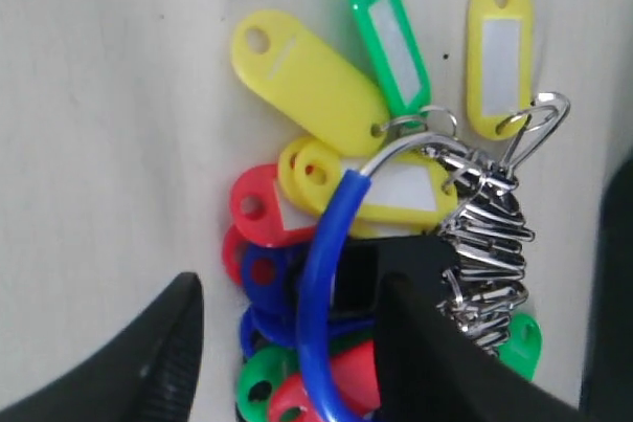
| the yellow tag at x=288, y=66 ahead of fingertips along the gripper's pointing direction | 2.5 cm. |
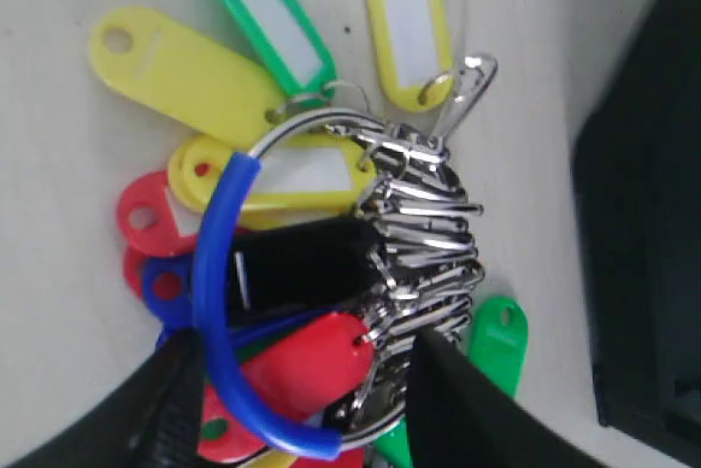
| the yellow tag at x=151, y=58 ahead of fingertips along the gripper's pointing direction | 3.7 cm. |
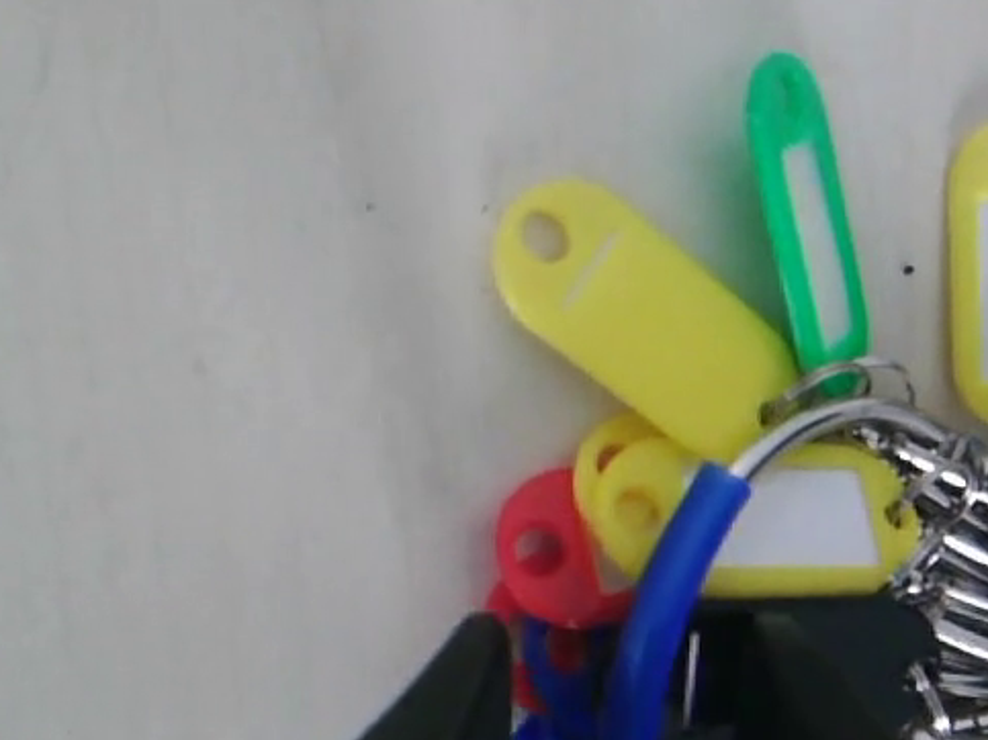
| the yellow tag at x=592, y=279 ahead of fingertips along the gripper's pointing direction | 2.6 cm. |
